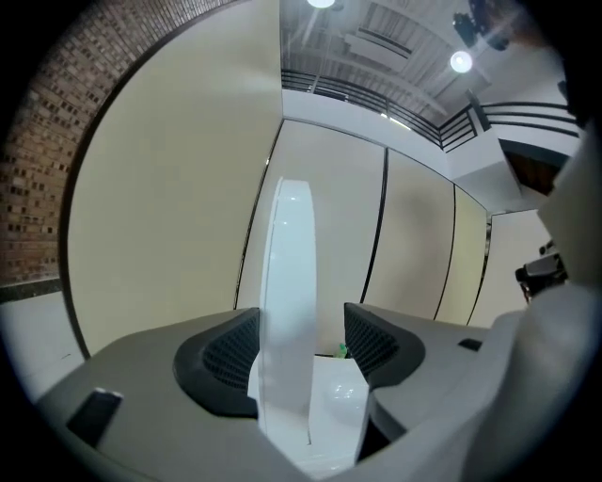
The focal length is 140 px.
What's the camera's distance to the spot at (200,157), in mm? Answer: 318 millimetres
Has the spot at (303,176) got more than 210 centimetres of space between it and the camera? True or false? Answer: false
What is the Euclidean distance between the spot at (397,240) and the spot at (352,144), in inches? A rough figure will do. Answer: 32 inches
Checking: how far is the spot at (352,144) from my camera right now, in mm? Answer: 952 millimetres
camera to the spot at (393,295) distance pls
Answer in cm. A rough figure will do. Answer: 94 centimetres
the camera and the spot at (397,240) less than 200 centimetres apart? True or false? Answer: true
